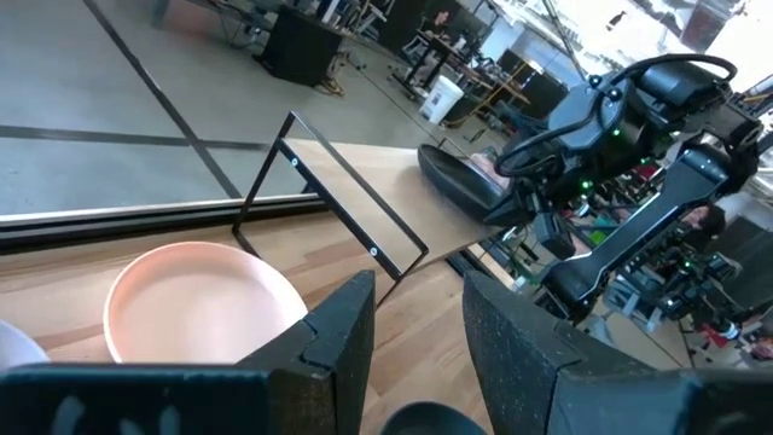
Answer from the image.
**Question:** Calculate the gripper-frame translation, excluding approach, that aligns the gripper with the beige plate at (199, 303). Report lengths in inches. Round it. Return JSON. Use signs: + is left and down.
**Answer:** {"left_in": 8, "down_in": 6}

**Question:** how far in front of the tool tip is the beige plate at (199, 303), along the approach
Report lengths in inches. Round it. Return JSON.
**Answer:** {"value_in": 9}

